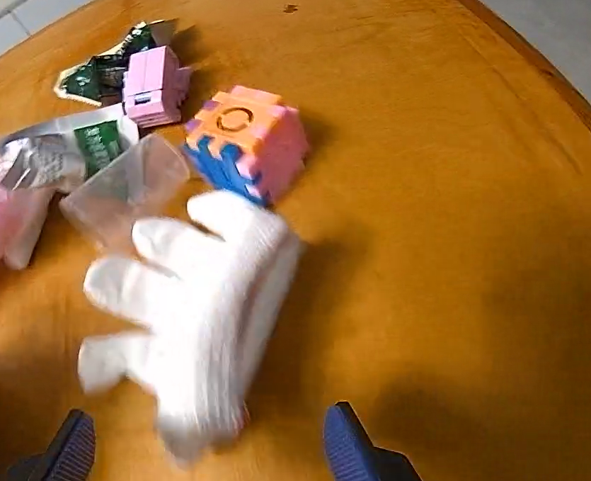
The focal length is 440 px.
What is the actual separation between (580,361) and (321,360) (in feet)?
0.346

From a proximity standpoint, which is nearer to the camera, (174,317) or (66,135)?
(174,317)

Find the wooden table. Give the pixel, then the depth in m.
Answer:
(493,267), 0.165 m

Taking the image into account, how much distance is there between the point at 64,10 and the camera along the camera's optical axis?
91.9cm

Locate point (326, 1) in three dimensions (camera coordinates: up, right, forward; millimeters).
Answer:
(183, 31, 295)

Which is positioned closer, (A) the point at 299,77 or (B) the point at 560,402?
(B) the point at 560,402

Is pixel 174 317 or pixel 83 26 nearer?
pixel 174 317

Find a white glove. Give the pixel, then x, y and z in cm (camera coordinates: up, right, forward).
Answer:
(203,295), at (-2.0, -3.4, 15.6)

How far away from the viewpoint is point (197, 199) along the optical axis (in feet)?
0.632

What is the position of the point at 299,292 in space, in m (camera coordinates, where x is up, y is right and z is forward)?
(-0.021, 0.002, 0.175)

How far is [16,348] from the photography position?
187 mm

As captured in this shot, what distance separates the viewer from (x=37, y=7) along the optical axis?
0.880 meters

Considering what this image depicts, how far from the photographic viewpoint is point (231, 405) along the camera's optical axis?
13.9 centimetres

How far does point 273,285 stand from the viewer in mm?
168

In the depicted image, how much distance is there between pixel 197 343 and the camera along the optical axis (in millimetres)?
144

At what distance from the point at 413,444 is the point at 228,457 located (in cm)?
6.8

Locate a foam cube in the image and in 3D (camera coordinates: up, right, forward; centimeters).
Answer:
(249, 139), at (4.1, -1.7, 17.1)

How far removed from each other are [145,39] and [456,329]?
0.777ft

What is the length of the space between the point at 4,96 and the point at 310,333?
15.32 inches

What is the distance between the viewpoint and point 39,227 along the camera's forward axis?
216 mm

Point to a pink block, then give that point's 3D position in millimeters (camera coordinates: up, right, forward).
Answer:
(153, 86), at (88, -75, 223)
